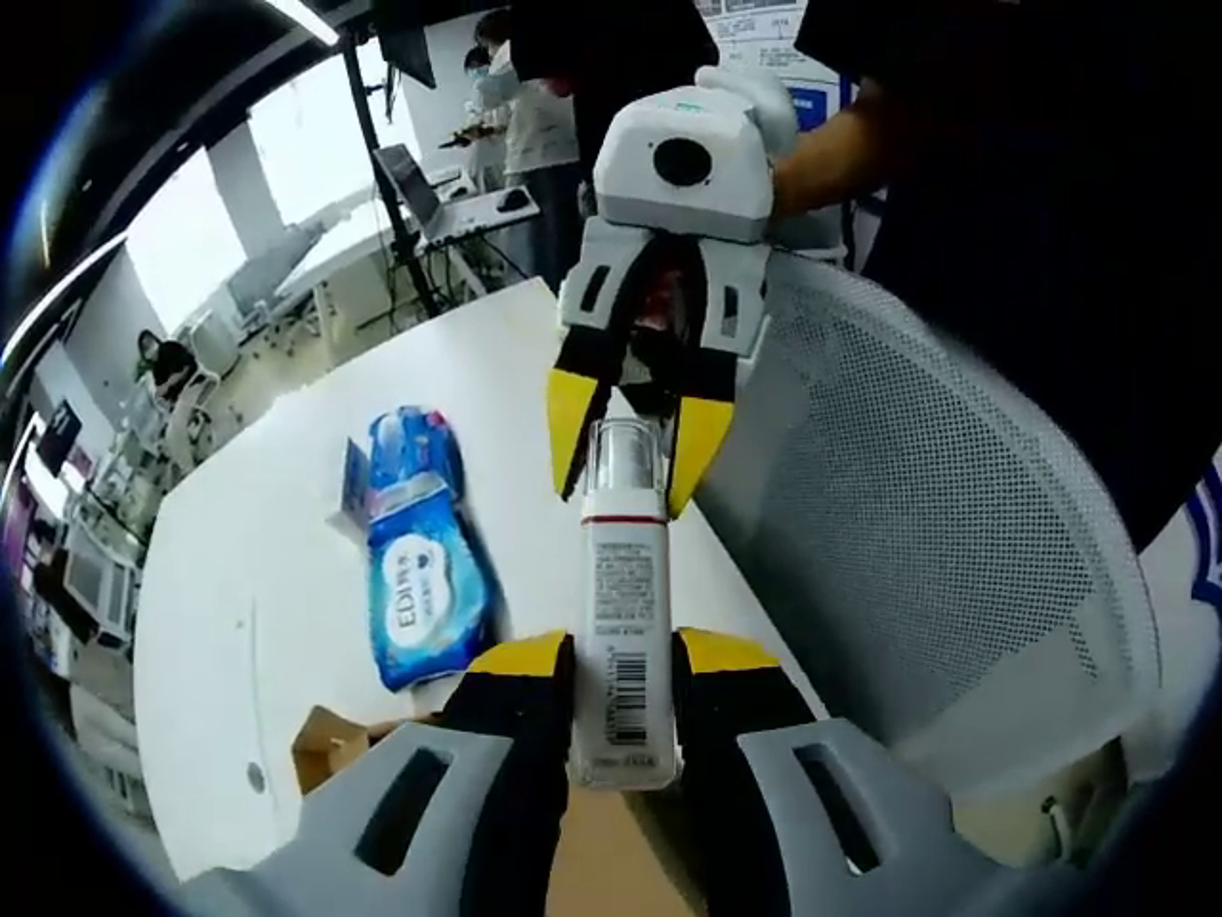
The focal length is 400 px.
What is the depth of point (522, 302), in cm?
64.2
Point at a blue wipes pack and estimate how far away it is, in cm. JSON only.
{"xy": [430, 587], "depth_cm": 30.1}
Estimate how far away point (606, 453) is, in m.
0.135
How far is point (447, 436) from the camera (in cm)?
43.1
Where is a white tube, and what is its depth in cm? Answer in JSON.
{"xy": [625, 711], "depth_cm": 8.9}
